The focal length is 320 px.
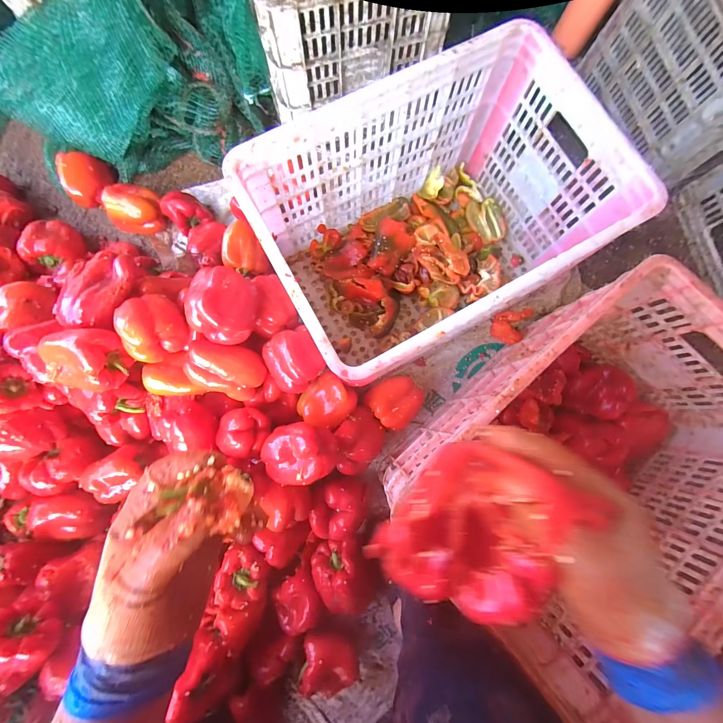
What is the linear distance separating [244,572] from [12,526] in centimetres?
41.1

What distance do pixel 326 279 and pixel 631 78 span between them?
746mm

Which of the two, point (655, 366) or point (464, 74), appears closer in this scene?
point (464, 74)

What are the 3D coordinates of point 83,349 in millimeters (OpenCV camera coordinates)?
(-380, -17, 437)

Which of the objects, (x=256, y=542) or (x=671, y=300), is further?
(x=256, y=542)

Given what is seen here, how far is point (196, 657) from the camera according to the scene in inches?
17.96

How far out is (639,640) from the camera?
0.595 ft

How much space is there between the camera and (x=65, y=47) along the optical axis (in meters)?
0.591

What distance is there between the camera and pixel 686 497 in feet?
1.671

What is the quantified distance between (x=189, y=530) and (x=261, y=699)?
577 millimetres

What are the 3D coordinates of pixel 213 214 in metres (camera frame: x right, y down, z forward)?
(-0.338, -0.337, 0.731)

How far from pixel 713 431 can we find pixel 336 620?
2.473 ft

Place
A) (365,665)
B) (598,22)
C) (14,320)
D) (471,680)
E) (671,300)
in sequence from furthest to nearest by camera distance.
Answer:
1. (598,22)
2. (365,665)
3. (14,320)
4. (671,300)
5. (471,680)

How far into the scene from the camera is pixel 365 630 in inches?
23.91

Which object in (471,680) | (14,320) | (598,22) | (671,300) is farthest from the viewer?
(598,22)

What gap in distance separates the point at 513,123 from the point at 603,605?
0.700 m

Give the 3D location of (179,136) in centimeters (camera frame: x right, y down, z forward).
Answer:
(-41.6, -51.5, 73.2)

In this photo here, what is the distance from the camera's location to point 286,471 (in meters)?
0.505

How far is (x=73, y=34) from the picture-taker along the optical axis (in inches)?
23.07

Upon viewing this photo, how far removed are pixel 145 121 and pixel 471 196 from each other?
27.70 inches

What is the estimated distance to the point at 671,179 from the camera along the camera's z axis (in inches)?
28.10

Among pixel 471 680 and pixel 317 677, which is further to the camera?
pixel 317 677

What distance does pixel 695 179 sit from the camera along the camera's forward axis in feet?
2.319
